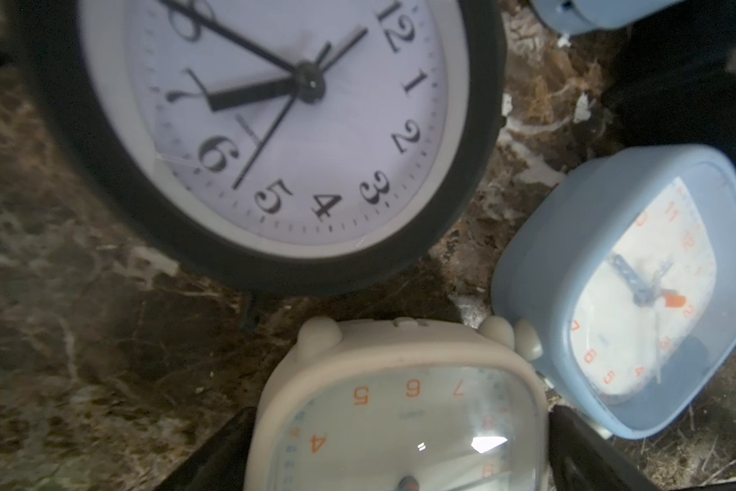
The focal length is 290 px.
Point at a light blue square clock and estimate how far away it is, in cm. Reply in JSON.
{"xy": [627, 289], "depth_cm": 11.1}
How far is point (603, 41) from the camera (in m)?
0.116
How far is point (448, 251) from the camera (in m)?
0.115
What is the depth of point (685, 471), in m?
0.202
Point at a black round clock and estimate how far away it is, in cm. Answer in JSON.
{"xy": [284, 132], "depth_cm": 6.3}
